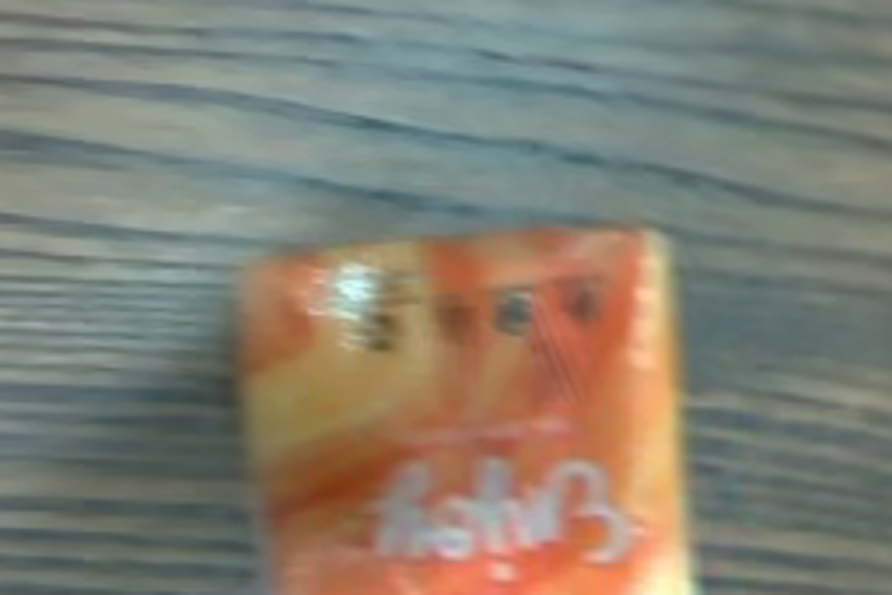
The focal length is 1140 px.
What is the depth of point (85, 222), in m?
0.154
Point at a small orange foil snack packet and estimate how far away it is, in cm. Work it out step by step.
Location: (456, 362)
Opposite edges: (269, 561), (687, 520)
Span in pixels = √((687 − 269)² + (561 − 520)²) = 420 px
True span ≈ 5.0 cm
Depth = focal length × true span ÷ span in pixels = 1140 × 5.0 ÷ 420 = 13.6 cm
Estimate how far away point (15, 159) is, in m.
0.153
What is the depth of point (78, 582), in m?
0.155
